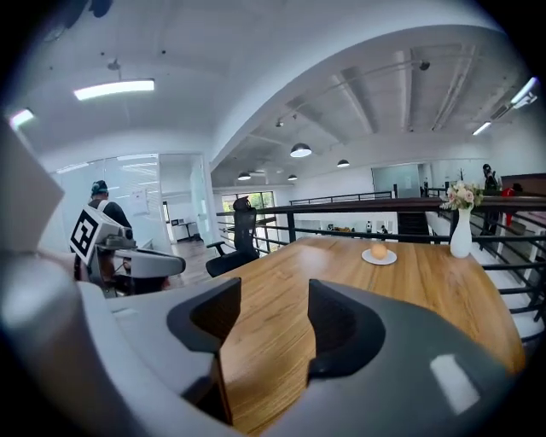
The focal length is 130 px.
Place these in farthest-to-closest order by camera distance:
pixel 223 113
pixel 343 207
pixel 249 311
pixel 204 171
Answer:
pixel 204 171 > pixel 223 113 > pixel 343 207 > pixel 249 311

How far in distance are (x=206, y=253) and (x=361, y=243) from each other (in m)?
3.512

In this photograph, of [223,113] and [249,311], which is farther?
[223,113]

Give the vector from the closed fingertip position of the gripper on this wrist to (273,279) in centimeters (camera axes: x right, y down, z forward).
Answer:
(-0.6, 20.3, 40.2)

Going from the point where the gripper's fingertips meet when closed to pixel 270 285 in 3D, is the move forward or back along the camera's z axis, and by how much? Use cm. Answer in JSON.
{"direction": "forward", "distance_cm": 36.7}

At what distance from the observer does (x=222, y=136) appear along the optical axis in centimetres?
200.5

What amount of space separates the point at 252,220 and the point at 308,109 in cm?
331.3

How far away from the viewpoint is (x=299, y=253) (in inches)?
27.87

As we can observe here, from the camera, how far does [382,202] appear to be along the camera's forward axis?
2.051 ft

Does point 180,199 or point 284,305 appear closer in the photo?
point 284,305

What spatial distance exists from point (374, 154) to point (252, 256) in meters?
5.324

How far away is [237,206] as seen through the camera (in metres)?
1.500

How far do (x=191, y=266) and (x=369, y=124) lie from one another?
631.8cm

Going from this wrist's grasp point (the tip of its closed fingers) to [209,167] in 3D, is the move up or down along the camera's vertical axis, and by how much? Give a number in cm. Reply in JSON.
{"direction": "up", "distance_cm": 118.8}

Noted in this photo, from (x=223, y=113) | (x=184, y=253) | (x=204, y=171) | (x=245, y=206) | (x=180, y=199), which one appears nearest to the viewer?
(x=245, y=206)

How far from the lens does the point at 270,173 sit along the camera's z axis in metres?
5.845

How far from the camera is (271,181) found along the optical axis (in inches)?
233.80

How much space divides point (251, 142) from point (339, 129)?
3028 millimetres

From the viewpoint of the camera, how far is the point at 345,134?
3795mm

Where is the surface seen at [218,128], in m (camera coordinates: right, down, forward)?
(-1.141, -1.784, 2.127)

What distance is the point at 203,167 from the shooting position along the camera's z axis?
2471mm

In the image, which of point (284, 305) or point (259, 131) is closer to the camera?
point (284, 305)

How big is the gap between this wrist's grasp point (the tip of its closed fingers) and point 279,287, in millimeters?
410

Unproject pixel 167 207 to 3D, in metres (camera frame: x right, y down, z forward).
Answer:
(-4.357, -0.423, 4.260)

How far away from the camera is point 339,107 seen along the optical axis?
2546mm

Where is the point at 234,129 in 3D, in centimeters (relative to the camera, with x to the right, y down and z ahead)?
(-63.6, -134.3, 166.6)

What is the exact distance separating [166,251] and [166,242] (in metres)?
0.176
